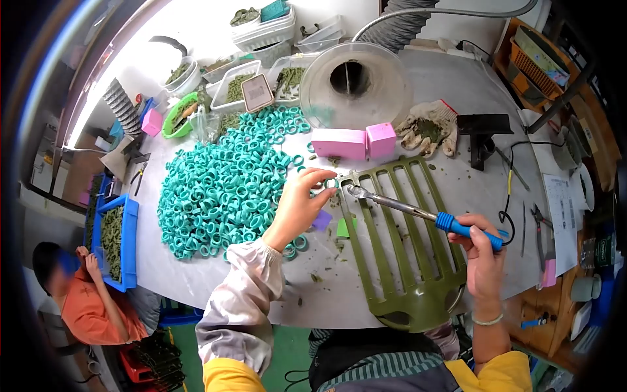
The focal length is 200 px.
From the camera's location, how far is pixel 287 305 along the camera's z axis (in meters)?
0.379

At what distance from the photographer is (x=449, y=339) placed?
1.159ft

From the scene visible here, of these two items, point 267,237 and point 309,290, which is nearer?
point 267,237

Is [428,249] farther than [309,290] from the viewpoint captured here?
No

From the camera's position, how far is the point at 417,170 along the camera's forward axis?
40.1 centimetres

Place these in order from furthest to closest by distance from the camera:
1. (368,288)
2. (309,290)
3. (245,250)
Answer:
(309,290) → (368,288) → (245,250)

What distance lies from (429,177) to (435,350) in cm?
42.5

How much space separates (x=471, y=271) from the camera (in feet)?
0.754

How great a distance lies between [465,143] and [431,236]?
0.275 meters

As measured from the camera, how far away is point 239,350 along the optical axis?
0.735 ft

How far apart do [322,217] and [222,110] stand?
18.58 inches

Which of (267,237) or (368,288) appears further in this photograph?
(368,288)

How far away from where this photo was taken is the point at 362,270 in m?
0.346

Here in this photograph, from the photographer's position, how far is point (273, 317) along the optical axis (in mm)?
378

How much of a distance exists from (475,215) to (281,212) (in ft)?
0.964

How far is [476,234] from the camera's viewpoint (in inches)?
8.06

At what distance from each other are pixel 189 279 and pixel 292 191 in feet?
1.361

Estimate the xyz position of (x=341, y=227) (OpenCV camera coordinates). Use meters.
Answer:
(0.035, 0.043, 0.395)

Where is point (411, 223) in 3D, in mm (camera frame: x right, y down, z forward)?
(168, 33, 356)

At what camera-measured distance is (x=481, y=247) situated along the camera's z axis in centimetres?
19.4

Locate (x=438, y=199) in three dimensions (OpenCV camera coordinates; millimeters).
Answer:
(232, -12, 359)

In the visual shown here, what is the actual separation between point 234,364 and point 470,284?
369mm

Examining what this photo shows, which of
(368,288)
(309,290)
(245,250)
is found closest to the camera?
(245,250)
